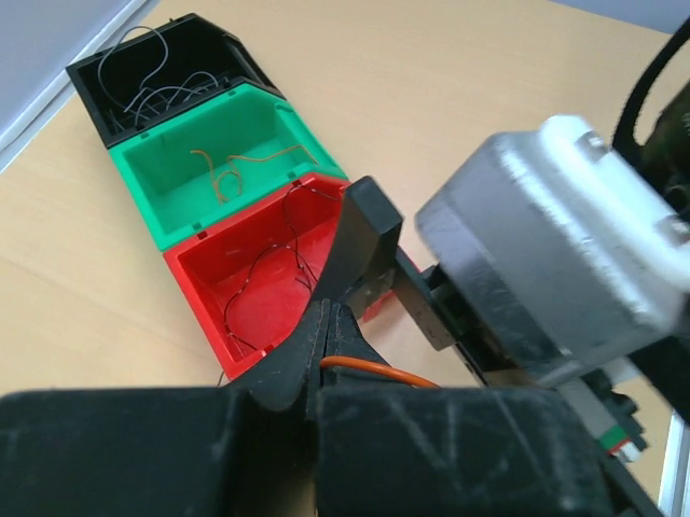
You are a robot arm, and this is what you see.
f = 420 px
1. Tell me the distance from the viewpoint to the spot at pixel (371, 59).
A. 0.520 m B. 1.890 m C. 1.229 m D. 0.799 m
A. 0.520 m
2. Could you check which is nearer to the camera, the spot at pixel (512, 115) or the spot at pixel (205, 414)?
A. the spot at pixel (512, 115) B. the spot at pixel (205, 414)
B. the spot at pixel (205, 414)
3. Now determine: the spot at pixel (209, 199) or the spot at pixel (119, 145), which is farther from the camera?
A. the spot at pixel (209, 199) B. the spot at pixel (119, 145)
A. the spot at pixel (209, 199)
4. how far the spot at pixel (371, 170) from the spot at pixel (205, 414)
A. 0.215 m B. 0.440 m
B. 0.440 m
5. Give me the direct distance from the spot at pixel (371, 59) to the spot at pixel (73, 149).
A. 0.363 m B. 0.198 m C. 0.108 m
A. 0.363 m
